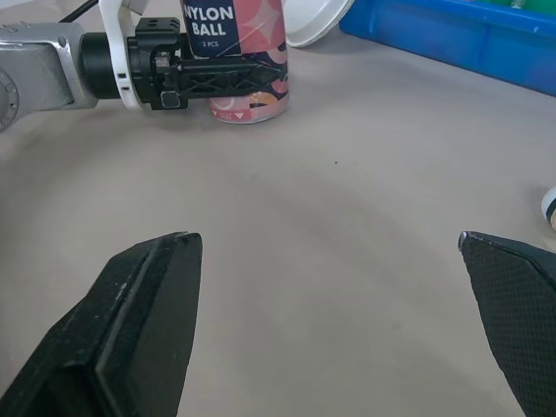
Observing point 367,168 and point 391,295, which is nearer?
point 391,295

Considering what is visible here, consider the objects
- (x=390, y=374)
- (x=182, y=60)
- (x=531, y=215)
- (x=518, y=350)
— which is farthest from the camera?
(x=182, y=60)

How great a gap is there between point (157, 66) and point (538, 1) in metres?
0.367

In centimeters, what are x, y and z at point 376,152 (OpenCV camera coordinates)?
(6.6, -3.7, 25.6)

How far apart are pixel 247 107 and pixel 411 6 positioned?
190 millimetres

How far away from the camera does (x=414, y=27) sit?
35.4 centimetres

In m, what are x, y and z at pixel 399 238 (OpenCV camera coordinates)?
(0.063, 0.016, 0.199)

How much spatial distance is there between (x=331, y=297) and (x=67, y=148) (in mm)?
227

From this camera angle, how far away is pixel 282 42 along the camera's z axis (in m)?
0.279

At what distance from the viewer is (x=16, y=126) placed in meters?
0.316

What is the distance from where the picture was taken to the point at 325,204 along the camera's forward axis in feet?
0.730

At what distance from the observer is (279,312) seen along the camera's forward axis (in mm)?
171

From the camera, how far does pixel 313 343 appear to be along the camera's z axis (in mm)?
159

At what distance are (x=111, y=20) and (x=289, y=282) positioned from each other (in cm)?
20.8

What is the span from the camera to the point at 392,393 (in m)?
0.139

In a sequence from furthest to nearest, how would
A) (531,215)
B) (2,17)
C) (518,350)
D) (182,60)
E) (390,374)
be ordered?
(2,17), (182,60), (531,215), (390,374), (518,350)

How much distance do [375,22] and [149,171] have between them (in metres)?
0.275

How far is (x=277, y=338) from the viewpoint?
0.161 metres

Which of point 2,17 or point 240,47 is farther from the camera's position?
point 2,17

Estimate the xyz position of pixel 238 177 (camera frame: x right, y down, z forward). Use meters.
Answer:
(-0.025, -0.020, 0.247)

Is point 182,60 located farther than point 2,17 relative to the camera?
No

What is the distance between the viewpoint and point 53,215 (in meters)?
0.232

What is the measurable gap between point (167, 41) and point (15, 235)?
0.154m
